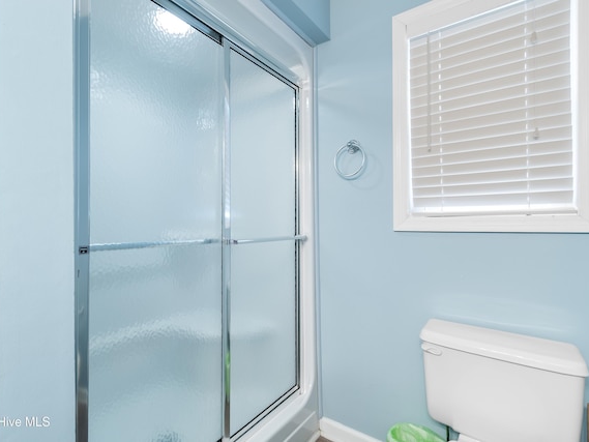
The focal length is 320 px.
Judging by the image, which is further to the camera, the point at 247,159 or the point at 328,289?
the point at 328,289

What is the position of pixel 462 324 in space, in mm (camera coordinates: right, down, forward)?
(694, 429, 1348)

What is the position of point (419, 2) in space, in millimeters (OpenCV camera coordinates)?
(565, -987, 1465)

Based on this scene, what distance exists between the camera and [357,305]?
165 centimetres

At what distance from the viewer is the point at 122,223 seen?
98cm

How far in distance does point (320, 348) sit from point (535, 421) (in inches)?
37.6

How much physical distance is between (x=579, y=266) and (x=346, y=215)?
0.92 m

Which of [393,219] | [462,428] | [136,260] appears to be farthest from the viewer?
[393,219]

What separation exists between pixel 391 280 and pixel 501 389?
569mm

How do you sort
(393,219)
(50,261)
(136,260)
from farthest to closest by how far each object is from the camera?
(393,219) → (136,260) → (50,261)

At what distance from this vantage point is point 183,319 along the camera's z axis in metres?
1.17

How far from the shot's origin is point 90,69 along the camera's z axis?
35.0 inches

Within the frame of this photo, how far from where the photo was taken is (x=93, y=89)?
35.5 inches

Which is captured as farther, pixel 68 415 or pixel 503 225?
pixel 503 225

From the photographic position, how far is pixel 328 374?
1.75m

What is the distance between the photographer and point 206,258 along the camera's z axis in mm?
1252

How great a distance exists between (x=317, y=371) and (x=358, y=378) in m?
0.24

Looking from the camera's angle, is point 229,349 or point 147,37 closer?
point 147,37

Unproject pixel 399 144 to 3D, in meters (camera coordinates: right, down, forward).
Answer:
(0.49, -0.36, 1.51)

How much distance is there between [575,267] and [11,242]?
1.68 m

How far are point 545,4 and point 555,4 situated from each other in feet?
0.11

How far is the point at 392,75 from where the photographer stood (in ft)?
4.98

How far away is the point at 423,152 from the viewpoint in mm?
1471
